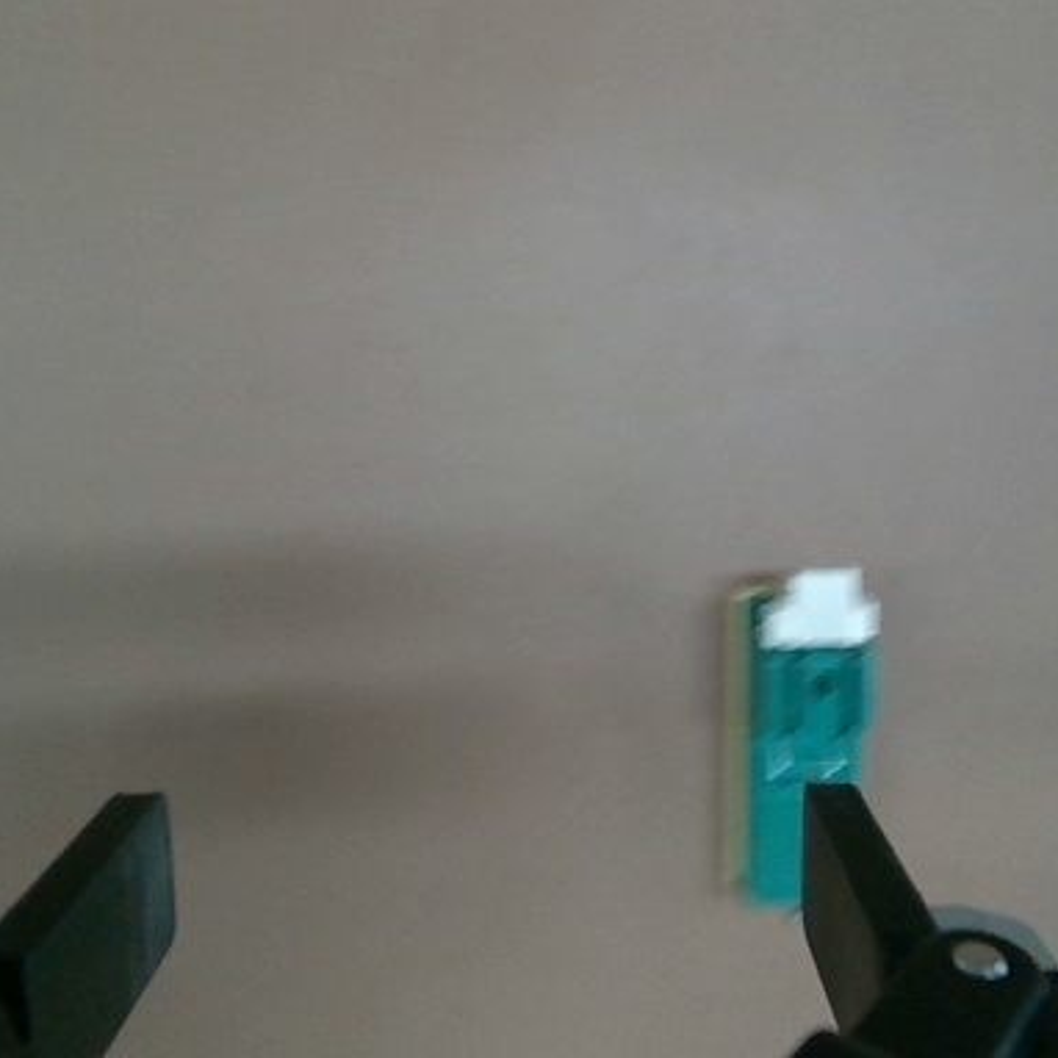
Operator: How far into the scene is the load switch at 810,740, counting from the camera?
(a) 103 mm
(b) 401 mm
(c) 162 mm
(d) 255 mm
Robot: (b) 401 mm
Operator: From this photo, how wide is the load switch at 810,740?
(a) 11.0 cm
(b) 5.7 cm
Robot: (b) 5.7 cm
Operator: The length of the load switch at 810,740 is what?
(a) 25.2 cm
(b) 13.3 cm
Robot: (b) 13.3 cm
